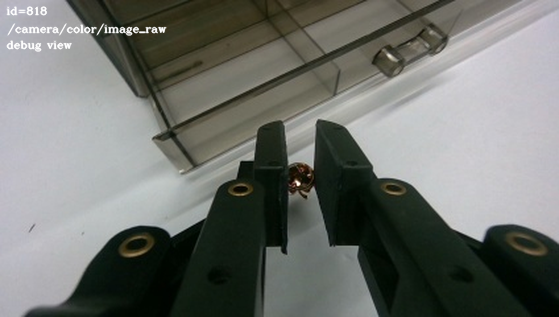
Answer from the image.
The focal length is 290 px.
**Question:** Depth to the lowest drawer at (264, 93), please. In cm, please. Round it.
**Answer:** 10 cm

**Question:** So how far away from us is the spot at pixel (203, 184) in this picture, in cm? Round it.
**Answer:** 12 cm

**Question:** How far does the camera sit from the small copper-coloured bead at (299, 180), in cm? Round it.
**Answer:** 10 cm

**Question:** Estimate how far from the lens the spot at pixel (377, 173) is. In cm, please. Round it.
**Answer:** 12 cm

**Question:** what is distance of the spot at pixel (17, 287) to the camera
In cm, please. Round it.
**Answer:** 11 cm

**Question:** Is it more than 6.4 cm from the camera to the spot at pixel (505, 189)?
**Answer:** yes

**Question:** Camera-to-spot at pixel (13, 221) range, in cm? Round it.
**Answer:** 12 cm

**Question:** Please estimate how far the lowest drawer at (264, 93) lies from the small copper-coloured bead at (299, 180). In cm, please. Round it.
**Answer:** 3 cm

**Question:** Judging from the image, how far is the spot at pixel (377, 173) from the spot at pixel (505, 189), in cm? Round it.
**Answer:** 5 cm

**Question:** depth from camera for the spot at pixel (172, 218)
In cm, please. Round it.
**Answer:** 12 cm

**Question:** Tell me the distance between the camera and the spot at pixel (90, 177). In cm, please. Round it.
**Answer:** 13 cm

